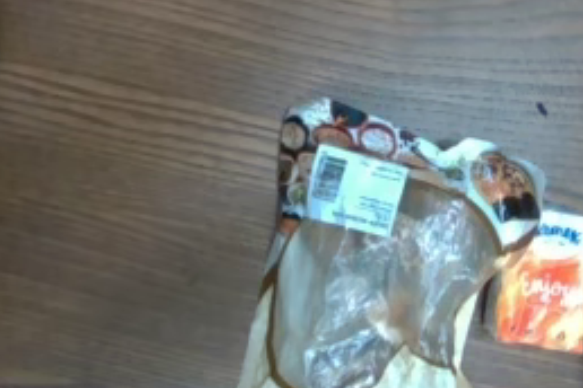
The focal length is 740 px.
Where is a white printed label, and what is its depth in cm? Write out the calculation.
Pixel: (355, 192)
Endpoints: (312, 180), (399, 202)
Apparent span = √((399 - 312)² + (202 - 180)²) = 90 px
Real span ≈ 4.7 cm
Distance from the camera = focal length × real span / apparent span = 740 × 4.7 / 90 = 38.6 cm
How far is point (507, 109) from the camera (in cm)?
42.1
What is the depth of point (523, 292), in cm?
39.2
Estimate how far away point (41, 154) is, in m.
0.40
